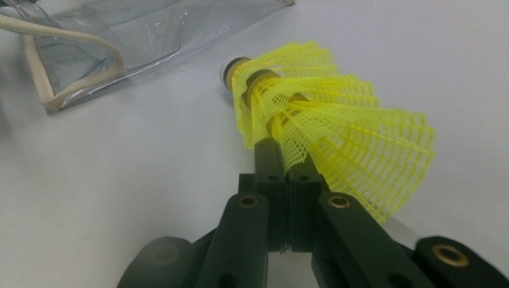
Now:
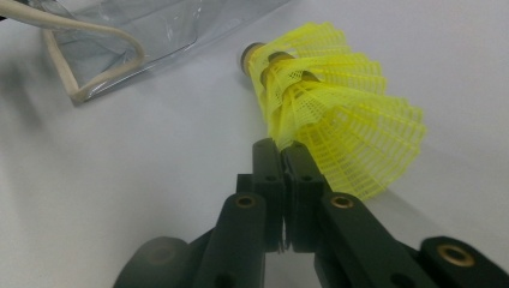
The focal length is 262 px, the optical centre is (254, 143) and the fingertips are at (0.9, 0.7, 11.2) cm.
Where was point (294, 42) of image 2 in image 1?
[279, 59]
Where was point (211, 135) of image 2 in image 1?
[190, 152]
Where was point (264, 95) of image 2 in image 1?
[248, 117]
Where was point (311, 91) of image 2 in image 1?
[302, 113]
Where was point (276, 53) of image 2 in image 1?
[260, 71]
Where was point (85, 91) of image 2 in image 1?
[60, 99]
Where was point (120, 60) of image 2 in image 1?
[100, 67]
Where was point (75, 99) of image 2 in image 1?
[48, 107]
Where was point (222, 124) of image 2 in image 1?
[202, 141]
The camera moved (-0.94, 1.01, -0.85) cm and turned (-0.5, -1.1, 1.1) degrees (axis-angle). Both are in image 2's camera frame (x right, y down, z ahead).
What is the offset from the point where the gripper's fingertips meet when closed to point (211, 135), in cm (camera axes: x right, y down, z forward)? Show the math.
Match in image 1: (190, 152)
Lens distortion: small
Corrected for the turn = (190, 152) rotated by (0.5, 1.1, -1.1) degrees = (195, 151)
Parallax in x = 195 - 211 = -16 px
Pixels from centre = 195 - 254 = -59 px
Depth = (focal length × move right - pixels from centre × move ahead) / parallax = (262 × (-0.94) - (-59) × (-0.85)) / (-16) = (-246.28 - 50.15) / (-16) = -296.43 / (-16) = 18.5 cm
Right of the camera = (x - centre x) × depth / focal length = (211 - 254) × 18.5 / 262 = -3.0 cm
Down from the camera = (y - centre y) × depth / focal length = (135 - 143) × 18.5 / 262 = -0.6 cm
From the fingertips = (right, down, depth) - fingertips = (-3.0, -0.6, 18.5) - (0.9, 0.7, 11.2) = (-3.9, -1.3, 7.3) cm
Between the fingers? no
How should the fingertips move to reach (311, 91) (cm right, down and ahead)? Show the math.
Match in image 1: (302, 113)
Lens distortion: small
Corrected for the turn = (302, 113) rotated by (0.5, 1.1, -1.1) degrees = (307, 110)
Parallax in y = 110 - 91 = 19 px
Pixels from centre = 110 - 143 = -33 px
Depth = (focal length × move down - pixels from centre × move ahead) / parallax = (262 × 1.01 - (-33) × (-0.85)) / 19 = (264.62 - 28.05) / 19 = 236.57 / 19 = 12.5 cm
Right of the camera = (x - centre x) × depth / focal length = (311 - 254) × 12.5 / 262 = 2.7 cm
Down from the camera = (y - centre y) × depth / focal length = (91 - 143) × 12.5 / 262 = -2.5 cm
From the fingertips = (right, down, depth) - fingertips = (2.7, -2.5, 12.5) - (0.9, 0.7, 11.2) = (1.8, -3.2, 1.3) cm
Between the fingers? no
